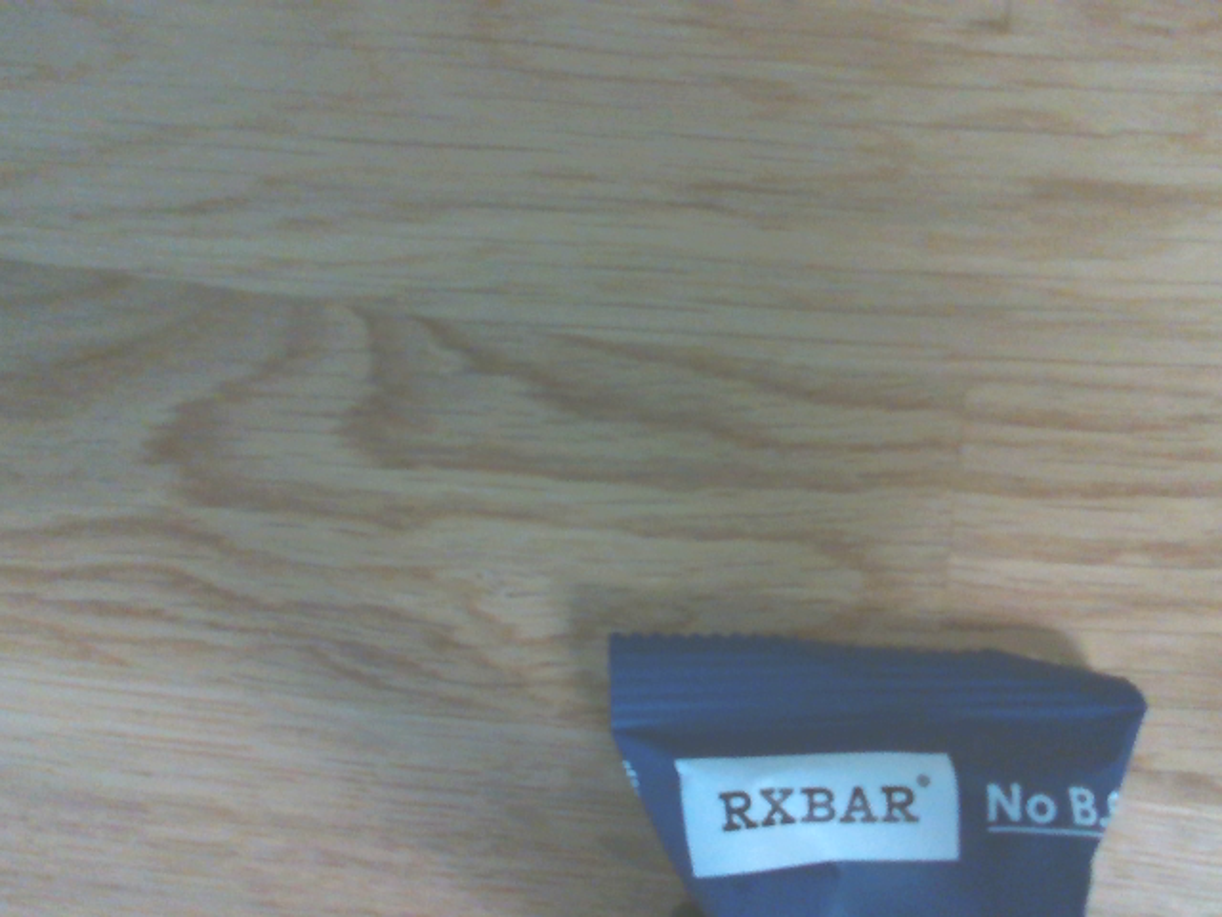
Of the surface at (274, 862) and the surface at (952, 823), the surface at (952, 823) is higher.
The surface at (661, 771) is 1.6 cm above the table.
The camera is 15.5 cm above the table.
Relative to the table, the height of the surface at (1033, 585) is 0.0 cm.
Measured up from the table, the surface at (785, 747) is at 1.8 cm.
